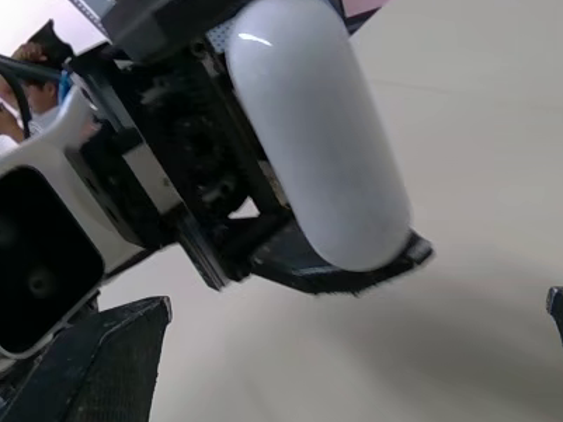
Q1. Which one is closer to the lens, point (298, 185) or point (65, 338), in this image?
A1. point (65, 338)

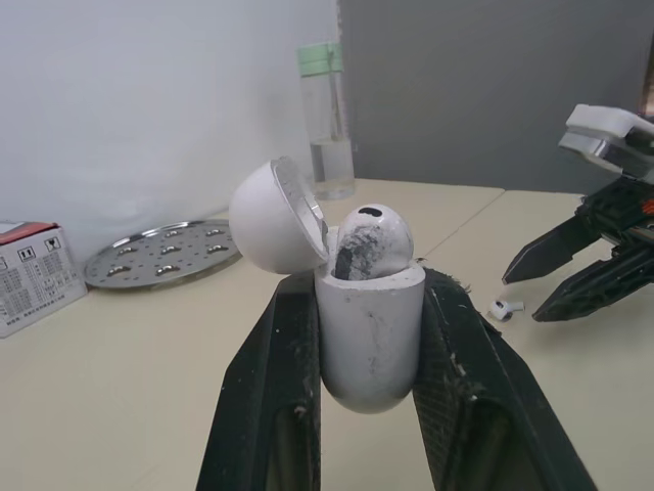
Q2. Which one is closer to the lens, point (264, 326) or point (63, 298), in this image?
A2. point (264, 326)

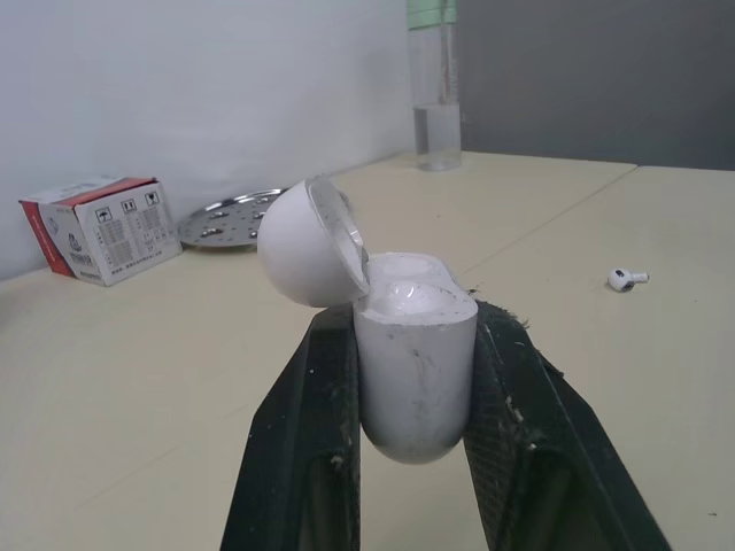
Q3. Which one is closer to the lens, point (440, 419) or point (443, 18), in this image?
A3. point (440, 419)

